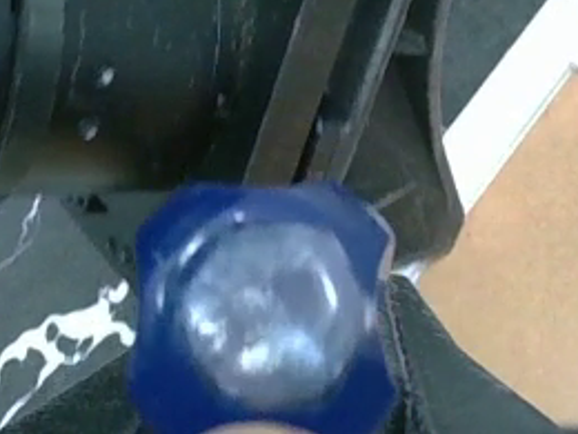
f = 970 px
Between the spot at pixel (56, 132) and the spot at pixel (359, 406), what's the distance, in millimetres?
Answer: about 67 mm
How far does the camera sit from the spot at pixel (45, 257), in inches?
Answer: about 11.7 in
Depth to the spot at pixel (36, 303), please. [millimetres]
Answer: about 293 mm
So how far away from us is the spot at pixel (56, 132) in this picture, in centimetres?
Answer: about 14.0 cm
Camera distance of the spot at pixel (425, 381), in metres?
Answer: about 0.098 m
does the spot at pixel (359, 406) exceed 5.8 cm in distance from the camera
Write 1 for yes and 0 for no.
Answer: 1
